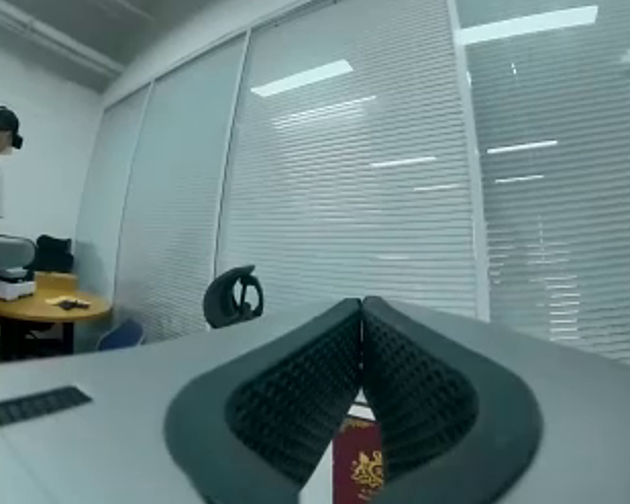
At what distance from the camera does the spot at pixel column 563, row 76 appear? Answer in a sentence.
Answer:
The spot at pixel column 563, row 76 sits about 2.0 ft away.
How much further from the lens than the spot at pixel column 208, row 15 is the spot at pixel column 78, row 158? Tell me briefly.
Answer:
Looks like 3.3 ft.
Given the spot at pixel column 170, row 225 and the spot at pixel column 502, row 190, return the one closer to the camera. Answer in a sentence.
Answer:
The spot at pixel column 502, row 190 is nearer.
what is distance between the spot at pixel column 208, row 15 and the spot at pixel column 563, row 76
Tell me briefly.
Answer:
Straight line: 7.3 ft.
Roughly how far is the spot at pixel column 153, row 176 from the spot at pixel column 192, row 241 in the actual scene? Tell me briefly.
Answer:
Straight line: 2.2 ft.
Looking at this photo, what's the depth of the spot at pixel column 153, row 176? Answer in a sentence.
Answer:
It's roughly 6.1 ft from the lens.
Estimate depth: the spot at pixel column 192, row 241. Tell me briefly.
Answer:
5.1 ft or so.
